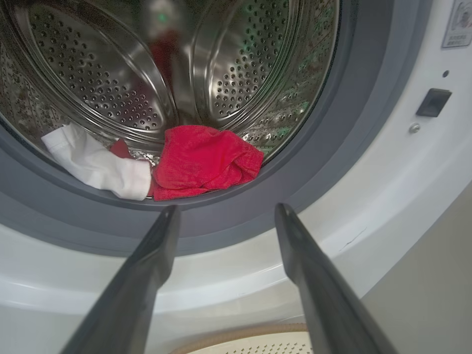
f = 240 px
Input: What's the difference between how far point column 43, row 205 is and how far point column 417, row 58 is from the camera (mm)?
Output: 26 millimetres
Input: In this photo, does point column 103, row 219 lie less than 100 millimetres from the point the shot was taken from?
Output: no
Input: Work out how far point column 103, row 219 is from point column 226, row 239. In mm, please.
Output: 119 millimetres
Input: What distance is point column 411, row 158 from the camera at (mm)?
Output: 222 millimetres
Input: Can you measure point column 411, row 158 to point column 417, row 58 (mm)?
Output: 93 millimetres
Input: Point column 259, row 265 or point column 226, row 239, which one's closer?
Output: point column 226, row 239
